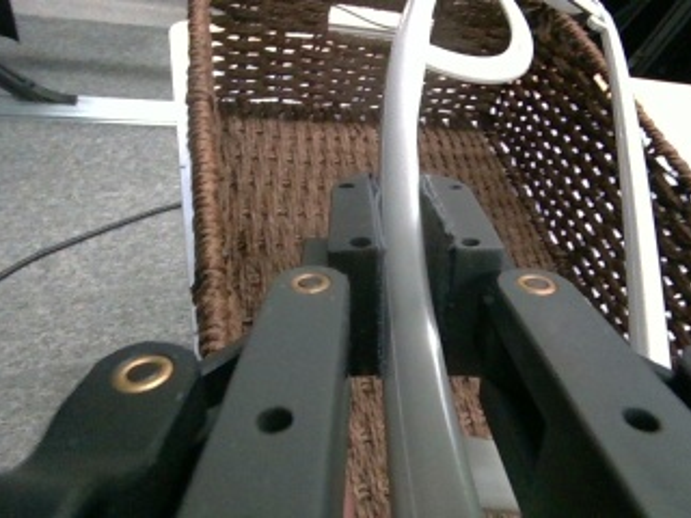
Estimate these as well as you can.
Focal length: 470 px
(1) Looking at this photo, what's the depth of pixel (x=530, y=214) in inches?
Solution: 14.8
(2) With pixel (x=3, y=255) as zero, what's the depth of pixel (x=78, y=39) in inches?
Solution: 17.8
(3) Tell me which of pixel (x=18, y=91) and pixel (x=109, y=247) is more distant from the lens.
Solution: pixel (x=18, y=91)
(4) Of the two, pixel (x=145, y=98) and pixel (x=510, y=458), which is closest to the camera?
Solution: pixel (x=510, y=458)
